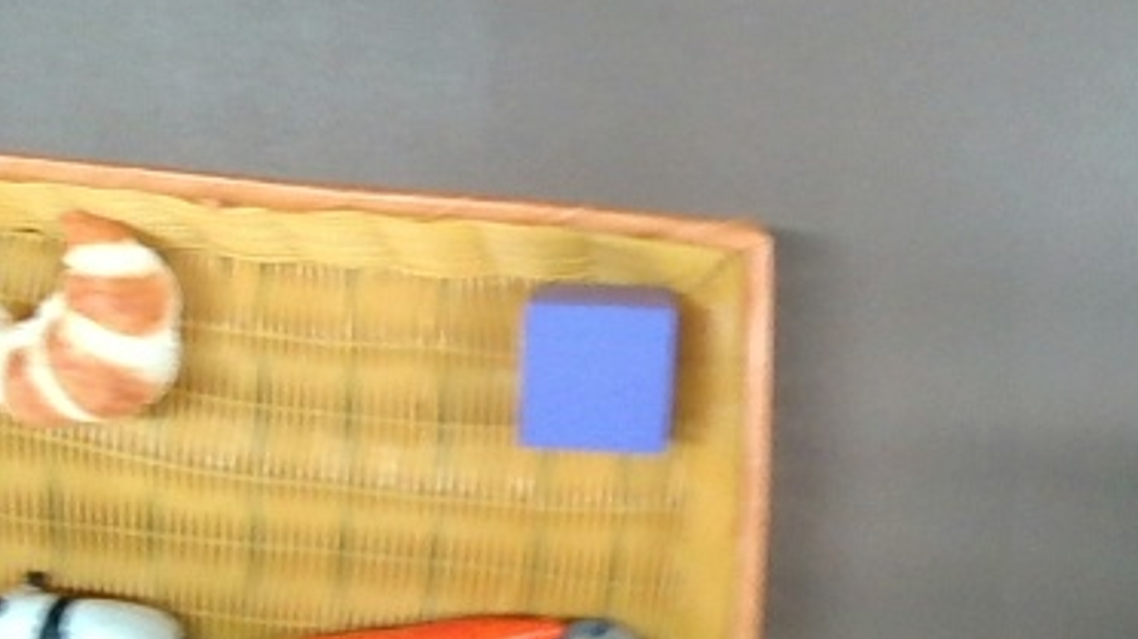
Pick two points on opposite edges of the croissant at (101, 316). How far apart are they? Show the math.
Actual size ≈ 9.4 cm
Endpoints: (11, 414), (157, 258)
Size in pixels = √((157 - 11)² + (414 - 258)²) = 214 px
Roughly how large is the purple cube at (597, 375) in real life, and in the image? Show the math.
Actual size ≈ 6.5 cm
Endpoints: (594, 451), (602, 289)
Size in pixels = √((602 - 594)² + (451 - 289)²) = 162 px
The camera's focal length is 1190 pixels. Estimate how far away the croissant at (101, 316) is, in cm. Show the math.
Distance from the camera = focal length × actual size / size in pixels = 1190 × 9.4 / 214 = 52.3 cm
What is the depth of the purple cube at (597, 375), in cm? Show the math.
Distance from the camera = focal length × actual size / size in pixels = 1190 × 6.5 / 162 = 47.7 cm
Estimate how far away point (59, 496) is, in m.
0.558
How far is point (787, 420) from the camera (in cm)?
54.5
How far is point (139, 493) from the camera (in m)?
0.557
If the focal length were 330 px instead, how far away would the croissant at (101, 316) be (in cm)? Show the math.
Distance from the camera = focal length × actual size / size in pixels = 330 × 9.4 / 214 = 14.5 cm
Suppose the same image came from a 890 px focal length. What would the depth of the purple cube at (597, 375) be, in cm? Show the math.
Distance from the camera = focal length × actual size / size in pixels = 890 × 6.5 / 162 = 35.7 cm
